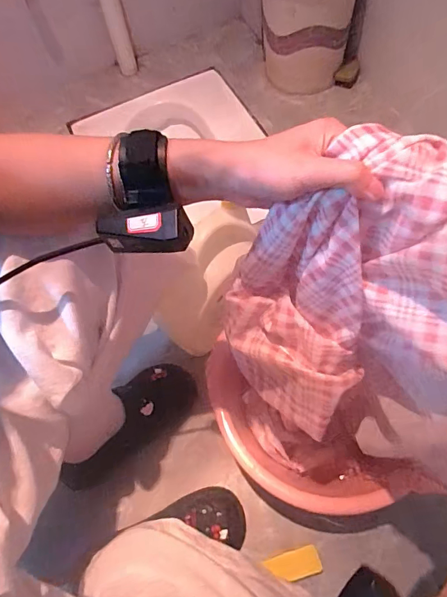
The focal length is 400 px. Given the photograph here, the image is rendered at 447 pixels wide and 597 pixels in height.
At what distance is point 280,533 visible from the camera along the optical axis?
2.152 feet

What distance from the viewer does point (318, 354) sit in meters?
0.38

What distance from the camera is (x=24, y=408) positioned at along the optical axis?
1.335 ft

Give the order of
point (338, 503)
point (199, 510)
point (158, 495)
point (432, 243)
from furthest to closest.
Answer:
point (158, 495) → point (199, 510) → point (338, 503) → point (432, 243)

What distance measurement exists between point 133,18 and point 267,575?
4.549 feet

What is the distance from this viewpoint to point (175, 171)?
0.30 metres

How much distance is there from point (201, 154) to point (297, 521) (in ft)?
2.01

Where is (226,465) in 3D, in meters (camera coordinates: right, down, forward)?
(0.010, 0.300, 0.719)

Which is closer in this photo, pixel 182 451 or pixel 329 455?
pixel 329 455

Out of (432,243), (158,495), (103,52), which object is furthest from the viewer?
(103,52)

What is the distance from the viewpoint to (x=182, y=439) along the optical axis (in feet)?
2.43

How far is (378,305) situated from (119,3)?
1115 mm

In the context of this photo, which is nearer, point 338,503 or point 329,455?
point 338,503

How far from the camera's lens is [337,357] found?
0.39 m

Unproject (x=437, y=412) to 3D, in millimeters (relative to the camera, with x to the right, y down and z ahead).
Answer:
(194, 102, 347)

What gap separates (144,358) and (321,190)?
0.64 m

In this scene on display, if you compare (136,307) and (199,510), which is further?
(199,510)

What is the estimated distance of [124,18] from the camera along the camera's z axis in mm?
1086

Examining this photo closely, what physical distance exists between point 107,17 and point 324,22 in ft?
1.84

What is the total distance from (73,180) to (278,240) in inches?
6.54

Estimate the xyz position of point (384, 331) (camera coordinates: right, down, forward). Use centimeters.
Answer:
(16.0, 3.3, 38.2)

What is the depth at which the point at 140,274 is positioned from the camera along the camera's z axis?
0.51 m

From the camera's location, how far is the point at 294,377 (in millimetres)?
415
